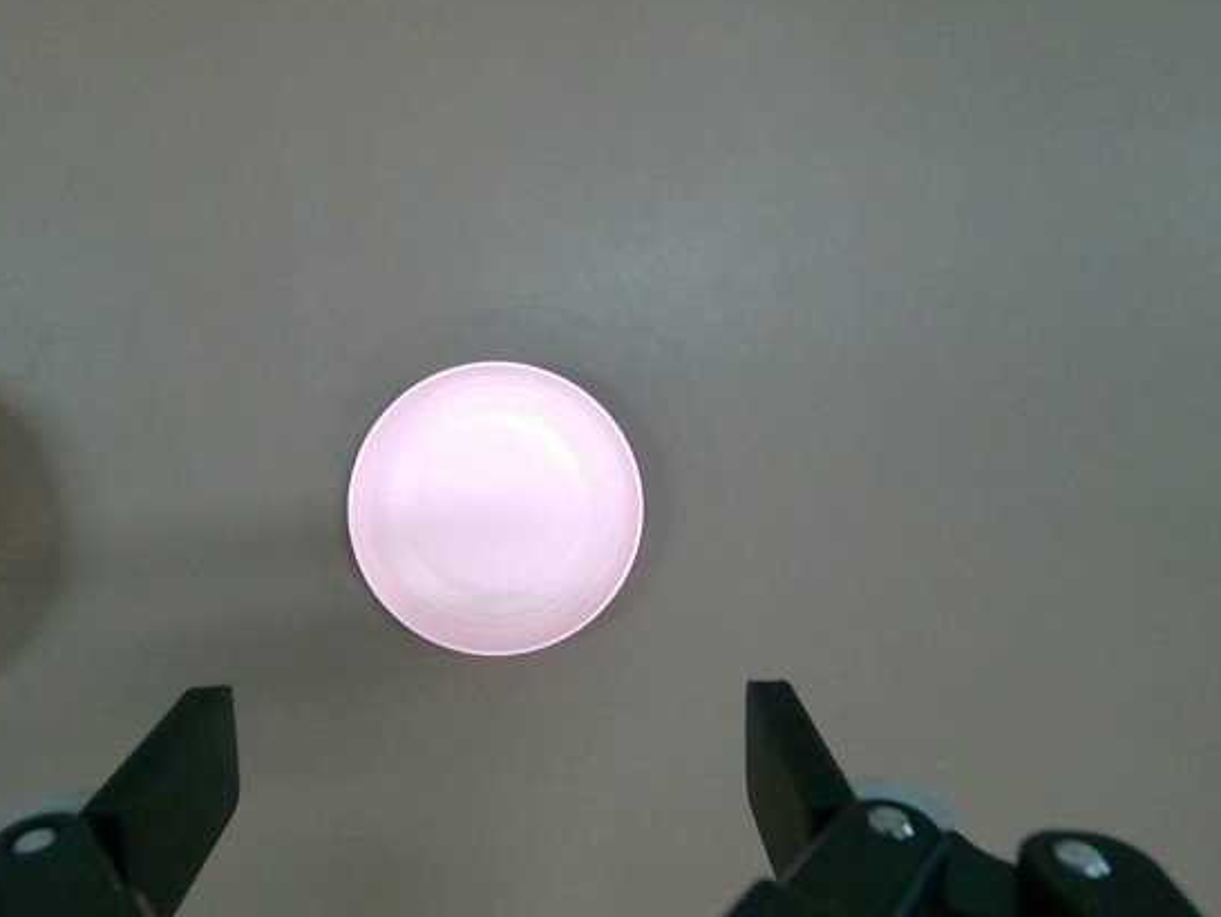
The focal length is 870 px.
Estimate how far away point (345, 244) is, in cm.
59.7
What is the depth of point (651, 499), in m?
0.602
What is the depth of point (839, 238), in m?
0.604
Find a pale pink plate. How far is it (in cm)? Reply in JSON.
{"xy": [495, 486], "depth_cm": 59.3}
